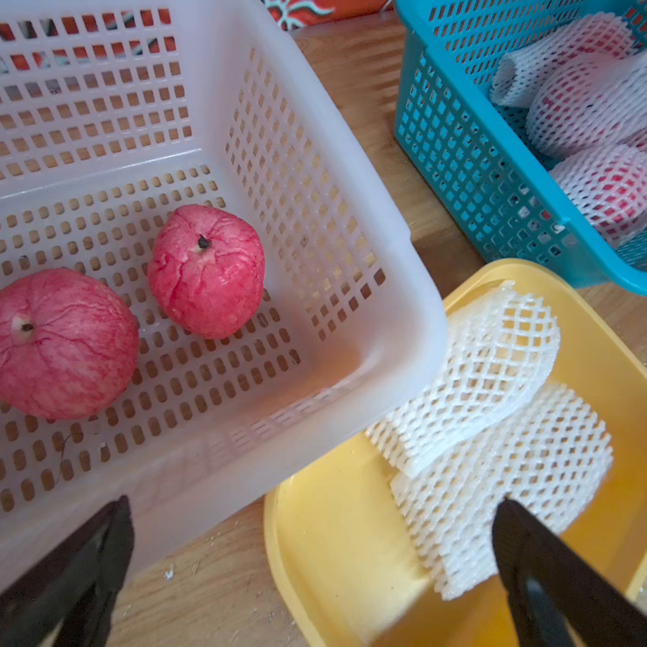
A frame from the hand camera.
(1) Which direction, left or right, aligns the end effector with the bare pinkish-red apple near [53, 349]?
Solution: Confirmed: left.
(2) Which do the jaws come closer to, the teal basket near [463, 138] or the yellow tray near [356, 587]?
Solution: The yellow tray sits closer.
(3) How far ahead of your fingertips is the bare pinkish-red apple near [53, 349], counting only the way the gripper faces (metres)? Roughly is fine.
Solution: About 0.08 m.
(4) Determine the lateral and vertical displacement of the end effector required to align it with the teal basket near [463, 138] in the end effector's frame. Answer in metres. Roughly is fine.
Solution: It's 0.11 m right and 0.07 m up.
